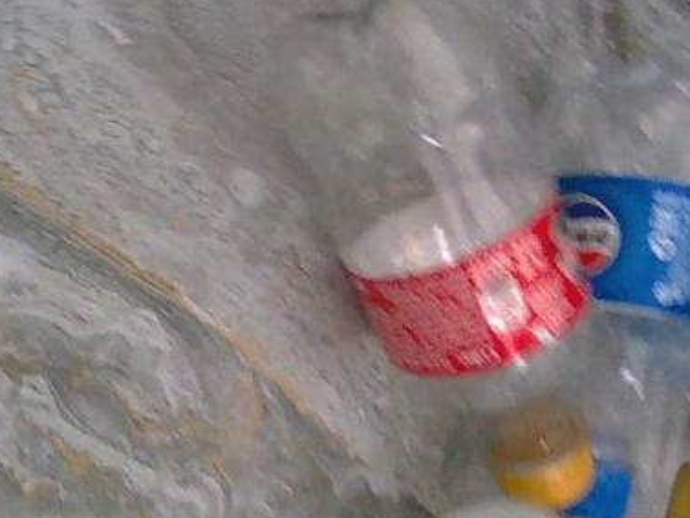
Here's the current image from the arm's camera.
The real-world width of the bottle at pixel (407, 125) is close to 56 millimeters.
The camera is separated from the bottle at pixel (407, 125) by 171 millimeters.
